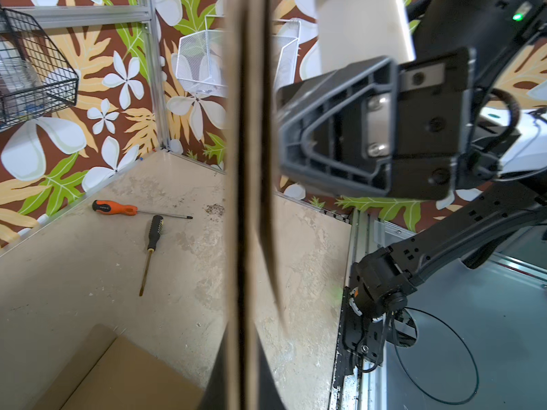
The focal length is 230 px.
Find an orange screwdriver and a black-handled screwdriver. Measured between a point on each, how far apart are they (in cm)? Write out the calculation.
Orange screwdriver: at (104, 207), depth ≈ 59.3 cm
Black-handled screwdriver: at (157, 221), depth ≈ 57.7 cm
Difference across the image ≈ 14.5 cm
Depth difference = 59.3 - 57.7 = 1.6 cm
Straight-line distance = √(difference across the image² + depth difference²) = √(14.5² + 1.6²) = 14.6 cm
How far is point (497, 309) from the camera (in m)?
0.524
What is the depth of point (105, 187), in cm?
68.5
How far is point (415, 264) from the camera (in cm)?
37.4
